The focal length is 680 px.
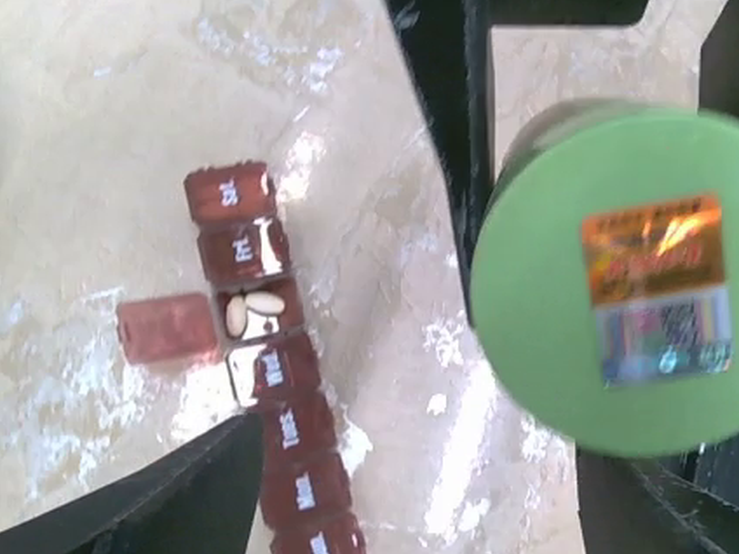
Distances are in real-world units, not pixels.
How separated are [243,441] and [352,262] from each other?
0.224m

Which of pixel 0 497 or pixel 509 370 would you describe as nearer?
pixel 509 370

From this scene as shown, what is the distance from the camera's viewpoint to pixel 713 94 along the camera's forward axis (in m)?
0.147

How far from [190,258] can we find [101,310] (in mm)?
47

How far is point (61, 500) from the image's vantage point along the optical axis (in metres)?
0.313

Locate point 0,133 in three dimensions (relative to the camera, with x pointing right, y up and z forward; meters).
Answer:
(-0.174, 0.068, 0.351)

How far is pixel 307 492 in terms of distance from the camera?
0.994 ft

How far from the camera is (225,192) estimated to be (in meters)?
0.332

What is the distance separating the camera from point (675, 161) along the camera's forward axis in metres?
0.085

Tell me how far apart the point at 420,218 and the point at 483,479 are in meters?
0.141

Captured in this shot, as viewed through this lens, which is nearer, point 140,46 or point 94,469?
point 94,469

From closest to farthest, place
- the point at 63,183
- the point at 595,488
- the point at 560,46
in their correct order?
the point at 595,488 → the point at 63,183 → the point at 560,46

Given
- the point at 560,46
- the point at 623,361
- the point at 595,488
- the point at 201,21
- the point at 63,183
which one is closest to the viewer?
the point at 623,361

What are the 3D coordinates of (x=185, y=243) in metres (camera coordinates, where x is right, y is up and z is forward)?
(-0.089, 0.016, 0.348)

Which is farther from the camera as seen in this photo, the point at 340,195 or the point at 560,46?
the point at 560,46

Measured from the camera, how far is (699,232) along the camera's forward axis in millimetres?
86

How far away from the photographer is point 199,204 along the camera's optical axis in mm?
329

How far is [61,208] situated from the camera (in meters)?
0.345

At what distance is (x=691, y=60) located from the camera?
1.365 feet

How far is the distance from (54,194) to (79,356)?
3.13 inches

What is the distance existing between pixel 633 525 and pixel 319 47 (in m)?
0.336

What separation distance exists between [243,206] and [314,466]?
0.125 m

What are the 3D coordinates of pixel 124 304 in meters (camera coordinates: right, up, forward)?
(-0.104, -0.012, 0.306)
